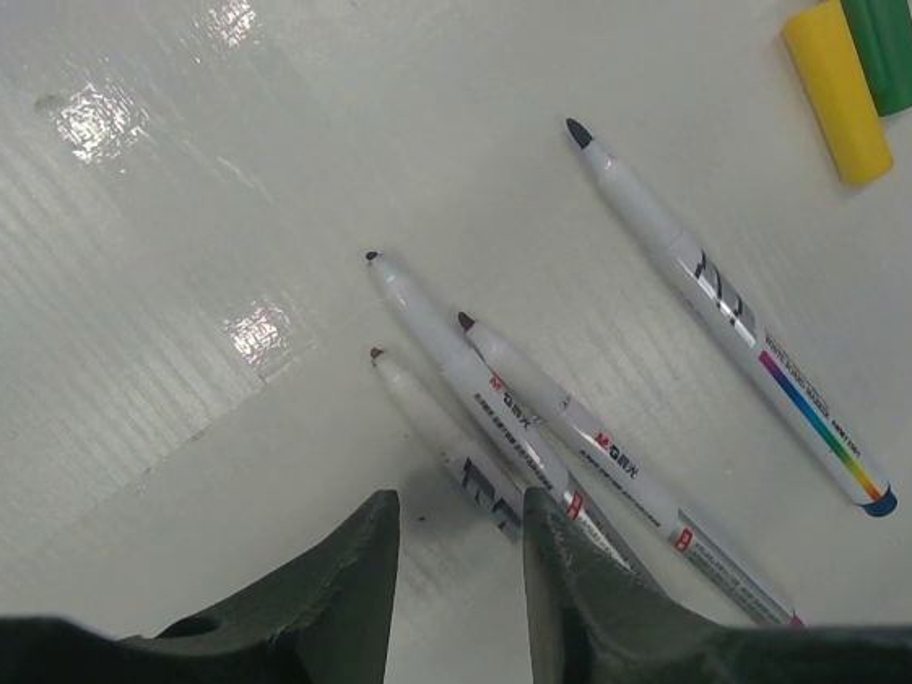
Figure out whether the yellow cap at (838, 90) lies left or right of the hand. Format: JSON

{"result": "right"}

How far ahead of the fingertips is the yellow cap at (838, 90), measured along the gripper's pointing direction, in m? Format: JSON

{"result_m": 0.064}

